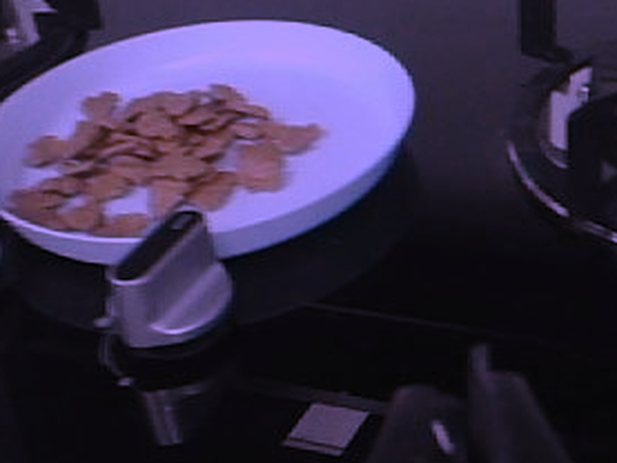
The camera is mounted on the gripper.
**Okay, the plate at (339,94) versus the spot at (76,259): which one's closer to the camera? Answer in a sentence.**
The closer one is the spot at (76,259).

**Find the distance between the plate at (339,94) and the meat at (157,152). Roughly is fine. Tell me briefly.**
About 90mm apart.

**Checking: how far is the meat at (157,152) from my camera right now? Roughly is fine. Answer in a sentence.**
The depth is 472mm.

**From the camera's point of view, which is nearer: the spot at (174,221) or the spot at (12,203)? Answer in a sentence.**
That would be the spot at (174,221).

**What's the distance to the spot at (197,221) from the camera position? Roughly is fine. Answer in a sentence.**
It's 380mm away.

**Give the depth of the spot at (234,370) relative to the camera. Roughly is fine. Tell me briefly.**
374mm, roughly.

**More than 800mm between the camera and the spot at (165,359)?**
Nope.

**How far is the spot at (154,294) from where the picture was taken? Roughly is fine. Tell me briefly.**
Roughly 363mm.

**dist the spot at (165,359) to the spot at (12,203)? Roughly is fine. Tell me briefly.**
~113mm

